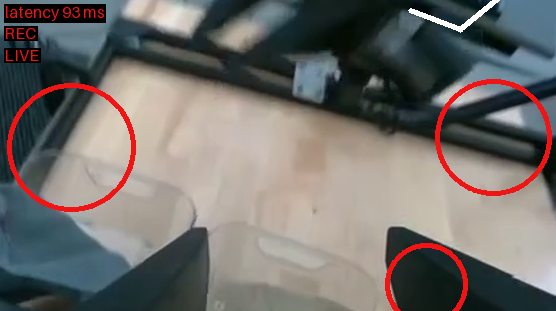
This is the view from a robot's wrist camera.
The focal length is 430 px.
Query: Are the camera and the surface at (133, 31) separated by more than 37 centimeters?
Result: yep
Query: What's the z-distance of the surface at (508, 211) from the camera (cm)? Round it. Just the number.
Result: 67
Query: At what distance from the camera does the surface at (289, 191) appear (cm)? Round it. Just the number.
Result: 58
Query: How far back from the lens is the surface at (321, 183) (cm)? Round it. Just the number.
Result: 60
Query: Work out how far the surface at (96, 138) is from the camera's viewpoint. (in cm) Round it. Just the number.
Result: 55
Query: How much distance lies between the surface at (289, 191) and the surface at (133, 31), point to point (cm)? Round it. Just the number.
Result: 36
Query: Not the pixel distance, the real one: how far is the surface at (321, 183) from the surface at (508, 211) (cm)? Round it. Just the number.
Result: 30
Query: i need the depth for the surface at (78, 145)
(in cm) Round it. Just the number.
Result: 54
